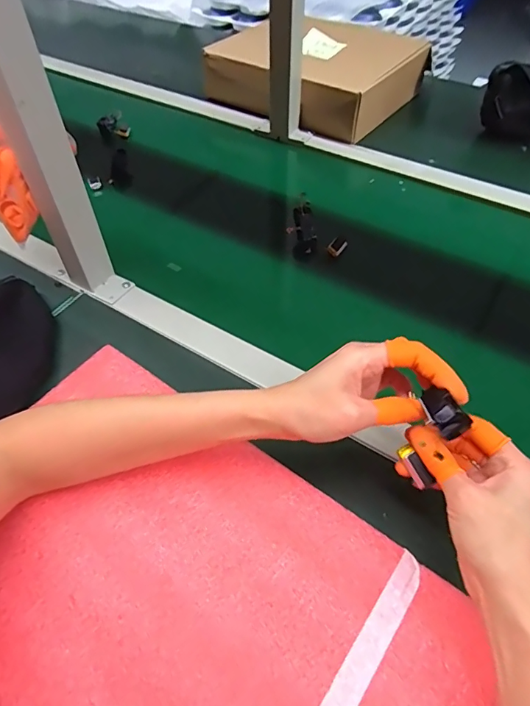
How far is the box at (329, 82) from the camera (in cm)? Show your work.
Opposite edges: (204, 48), (412, 99)
True size ≈ 39.2 cm
Size in pixels = √((412 − 204)² + (99 − 48)²) = 214 px
Focal length ≈ 460 px
Depth = focal length × true size ÷ size in pixels = 460 × 39.2 ÷ 214 = 84.3 cm
